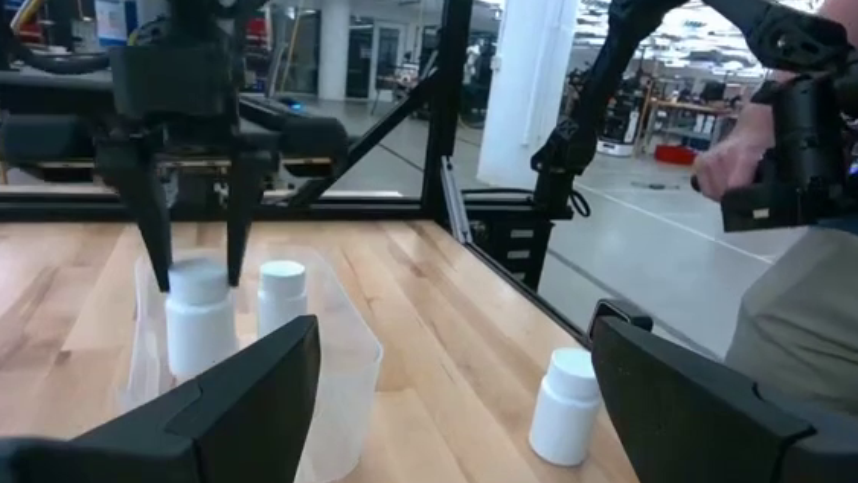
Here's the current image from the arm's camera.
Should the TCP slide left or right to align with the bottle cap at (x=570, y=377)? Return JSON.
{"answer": "right"}
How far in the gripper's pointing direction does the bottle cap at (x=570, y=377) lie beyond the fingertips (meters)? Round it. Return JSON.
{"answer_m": 0.14}
